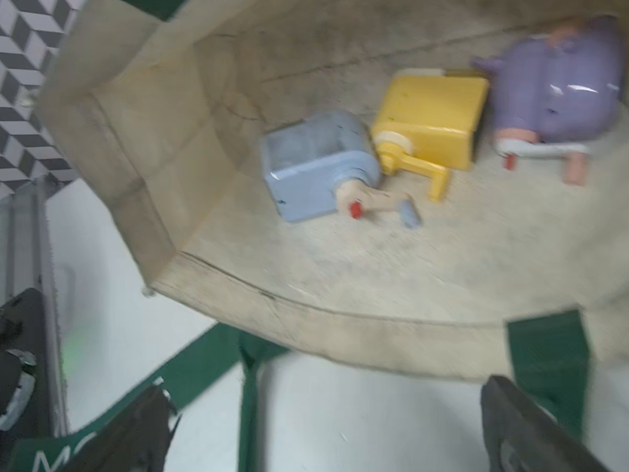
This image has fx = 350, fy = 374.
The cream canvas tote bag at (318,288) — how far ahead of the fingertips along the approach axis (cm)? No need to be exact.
13 cm more.
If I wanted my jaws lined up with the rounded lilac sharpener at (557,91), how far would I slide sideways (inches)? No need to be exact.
For the rounded lilac sharpener at (557,91): 6 in right.
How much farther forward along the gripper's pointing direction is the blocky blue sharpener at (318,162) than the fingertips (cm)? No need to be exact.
That'd be 17 cm.
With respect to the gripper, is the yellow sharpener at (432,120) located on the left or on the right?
From what I can see, right.
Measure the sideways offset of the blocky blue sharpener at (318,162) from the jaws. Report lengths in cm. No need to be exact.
Approximately 2 cm right.
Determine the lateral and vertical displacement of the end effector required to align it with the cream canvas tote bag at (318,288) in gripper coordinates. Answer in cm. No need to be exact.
To line the gripper up with the cream canvas tote bag at (318,288) in its own frame, it should move 2 cm right and 7 cm down.
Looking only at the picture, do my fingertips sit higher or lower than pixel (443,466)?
In the picture, the fingertips appear higher than pixel (443,466).
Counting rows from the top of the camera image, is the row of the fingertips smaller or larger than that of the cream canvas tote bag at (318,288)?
The row number is larger for the fingertips.
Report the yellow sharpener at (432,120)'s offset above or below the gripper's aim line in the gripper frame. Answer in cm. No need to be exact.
The up/down move of the end effector in its own frame that lines it up with the yellow sharpener at (432,120) is 2 cm up.
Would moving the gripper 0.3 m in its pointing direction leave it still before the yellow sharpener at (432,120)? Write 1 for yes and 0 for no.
0
